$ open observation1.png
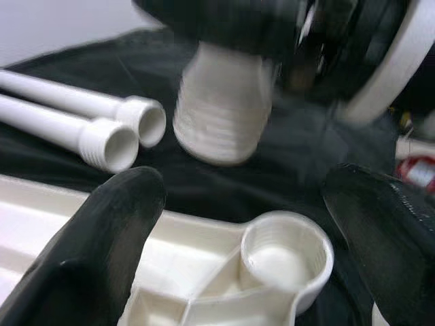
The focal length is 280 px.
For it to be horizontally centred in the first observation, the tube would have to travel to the right.
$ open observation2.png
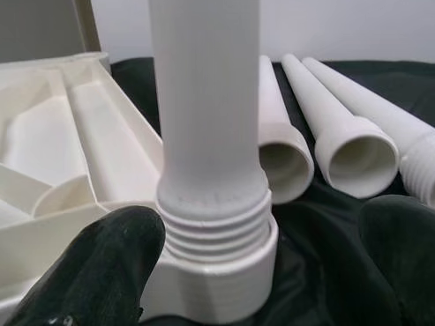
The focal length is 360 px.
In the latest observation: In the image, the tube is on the right.
